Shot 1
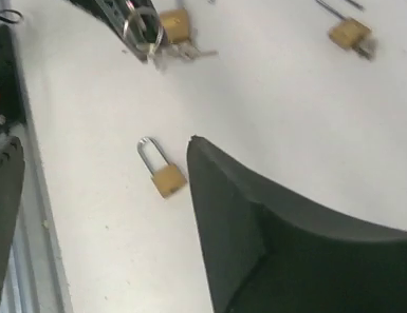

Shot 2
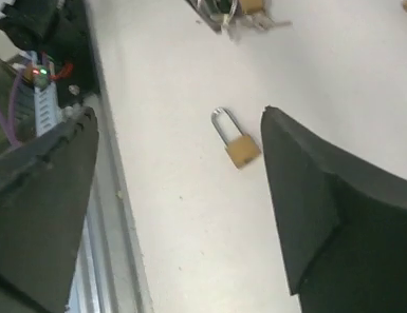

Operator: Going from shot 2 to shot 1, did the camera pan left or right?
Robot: right
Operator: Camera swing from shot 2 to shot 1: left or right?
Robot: right
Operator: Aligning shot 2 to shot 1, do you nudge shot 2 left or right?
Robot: left
